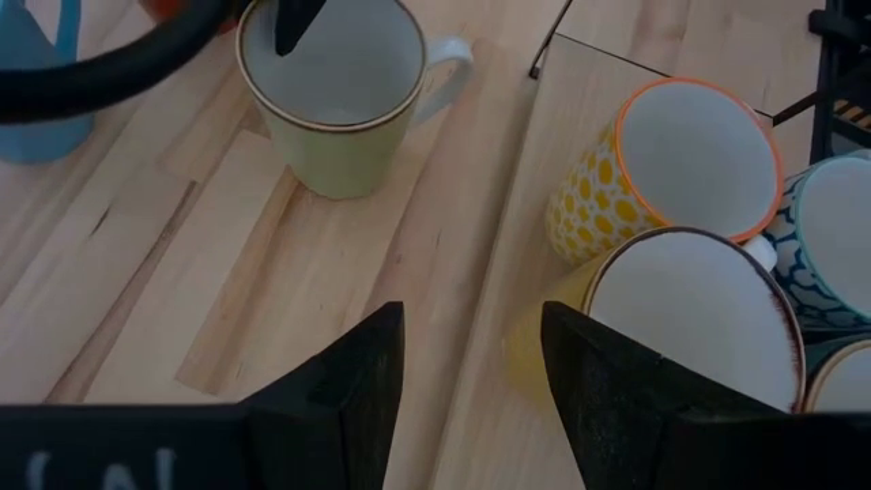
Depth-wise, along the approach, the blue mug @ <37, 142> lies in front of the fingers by nineteen centimetres.
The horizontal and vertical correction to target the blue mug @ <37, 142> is twenty-seven centimetres to the left and two centimetres up.
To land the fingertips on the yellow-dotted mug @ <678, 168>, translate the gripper eleven centimetres to the right, two centimetres up and twelve centimetres forward.
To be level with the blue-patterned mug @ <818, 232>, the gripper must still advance ten centimetres.
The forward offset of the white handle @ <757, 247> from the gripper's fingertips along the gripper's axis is nine centimetres.
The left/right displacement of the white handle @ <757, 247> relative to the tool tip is thirteen centimetres to the right.
